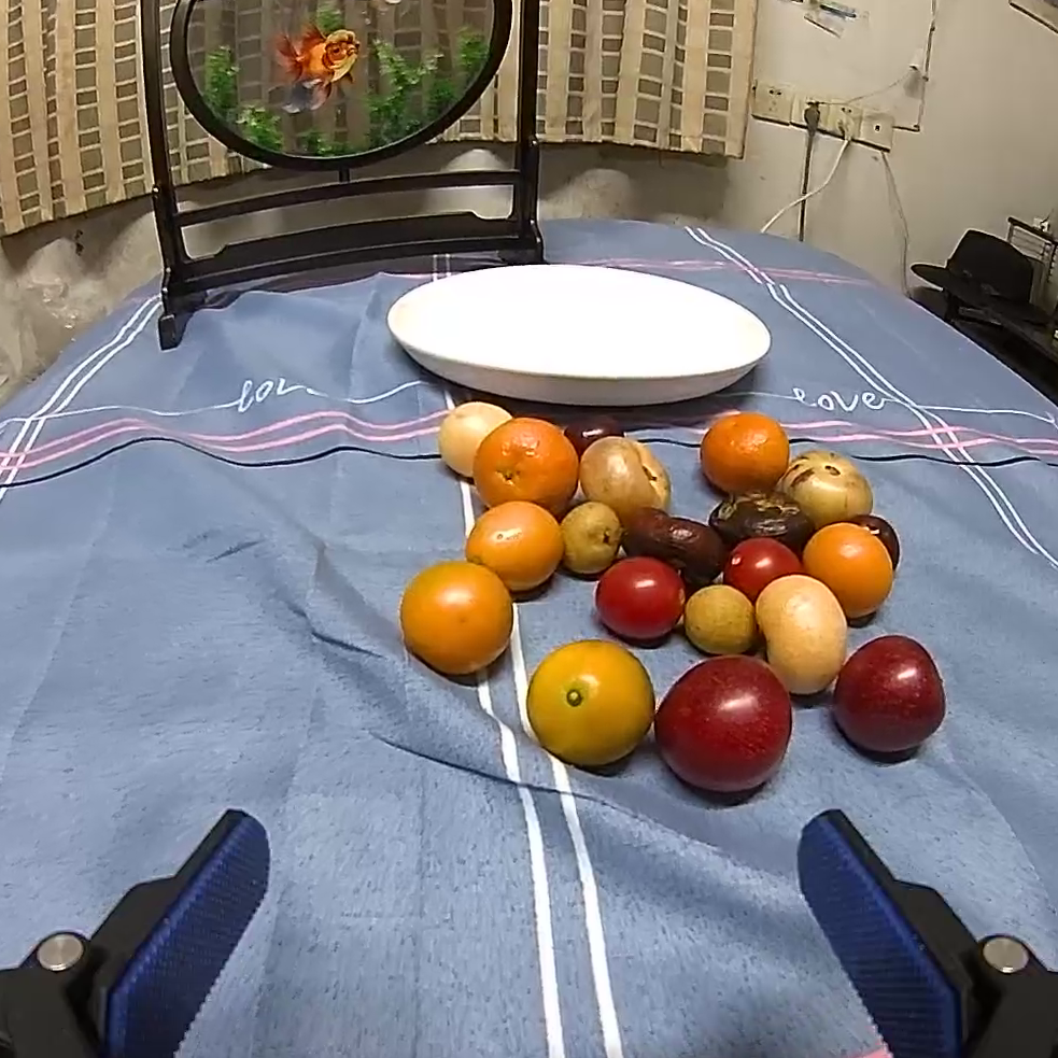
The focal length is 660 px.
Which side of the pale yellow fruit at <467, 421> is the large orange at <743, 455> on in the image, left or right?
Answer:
right
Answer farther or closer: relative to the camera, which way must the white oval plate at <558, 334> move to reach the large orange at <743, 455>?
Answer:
closer
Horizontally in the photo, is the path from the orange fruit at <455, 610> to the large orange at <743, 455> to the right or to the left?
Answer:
right
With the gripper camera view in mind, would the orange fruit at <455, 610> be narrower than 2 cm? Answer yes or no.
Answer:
no
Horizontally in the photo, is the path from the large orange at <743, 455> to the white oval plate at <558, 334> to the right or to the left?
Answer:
left
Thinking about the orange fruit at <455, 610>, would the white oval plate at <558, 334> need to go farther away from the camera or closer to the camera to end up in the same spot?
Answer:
closer
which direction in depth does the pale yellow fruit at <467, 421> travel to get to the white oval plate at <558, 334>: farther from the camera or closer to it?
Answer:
farther
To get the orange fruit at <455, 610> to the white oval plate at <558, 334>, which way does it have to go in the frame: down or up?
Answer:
up
